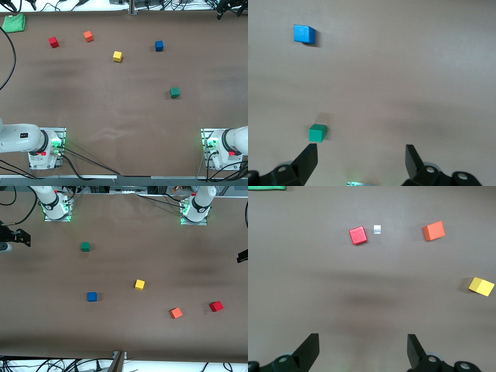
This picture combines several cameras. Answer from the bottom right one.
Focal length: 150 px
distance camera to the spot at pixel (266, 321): 24.5 inches
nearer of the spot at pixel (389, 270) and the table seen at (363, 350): the spot at pixel (389, 270)
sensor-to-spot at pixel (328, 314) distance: 24.0 inches
